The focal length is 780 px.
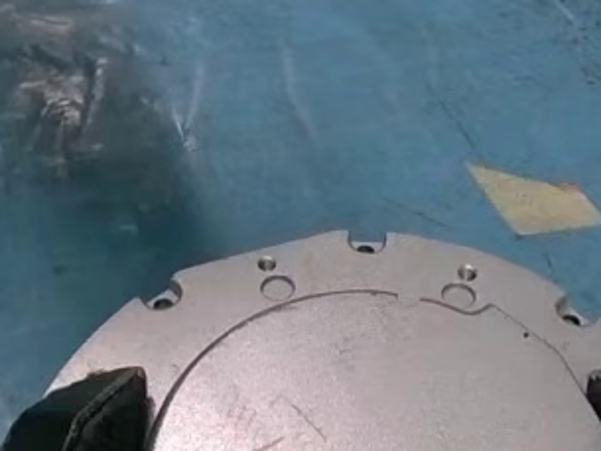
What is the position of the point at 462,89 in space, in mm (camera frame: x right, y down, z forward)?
(46, -39, 230)

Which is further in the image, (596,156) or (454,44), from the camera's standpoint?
(454,44)

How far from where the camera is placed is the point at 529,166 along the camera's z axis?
0.673ft

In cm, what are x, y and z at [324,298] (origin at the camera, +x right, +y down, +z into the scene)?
(0.3, 1.0, 10.6)

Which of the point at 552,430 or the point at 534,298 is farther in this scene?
the point at 534,298

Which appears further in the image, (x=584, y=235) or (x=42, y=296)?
(x=584, y=235)

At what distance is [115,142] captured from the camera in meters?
0.20

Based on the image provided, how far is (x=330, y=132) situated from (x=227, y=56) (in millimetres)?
46

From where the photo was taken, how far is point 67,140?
204mm

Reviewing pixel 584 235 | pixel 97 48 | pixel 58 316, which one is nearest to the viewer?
pixel 58 316

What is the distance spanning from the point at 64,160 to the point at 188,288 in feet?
0.32

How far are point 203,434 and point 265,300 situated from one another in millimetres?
26

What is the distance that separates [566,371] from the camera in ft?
0.32

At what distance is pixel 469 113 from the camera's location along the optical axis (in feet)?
0.73

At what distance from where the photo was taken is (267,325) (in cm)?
10.2

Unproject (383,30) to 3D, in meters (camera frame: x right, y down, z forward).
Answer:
(0.026, -0.060, 0.251)

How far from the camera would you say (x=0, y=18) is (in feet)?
0.81

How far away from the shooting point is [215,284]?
0.373 feet

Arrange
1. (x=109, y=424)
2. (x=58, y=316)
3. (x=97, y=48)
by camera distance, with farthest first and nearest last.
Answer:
1. (x=97, y=48)
2. (x=58, y=316)
3. (x=109, y=424)

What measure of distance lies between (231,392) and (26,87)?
15.5cm

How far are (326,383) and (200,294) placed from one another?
0.087 feet

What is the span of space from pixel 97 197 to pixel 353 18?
4.37 inches

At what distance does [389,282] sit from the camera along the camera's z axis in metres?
0.12
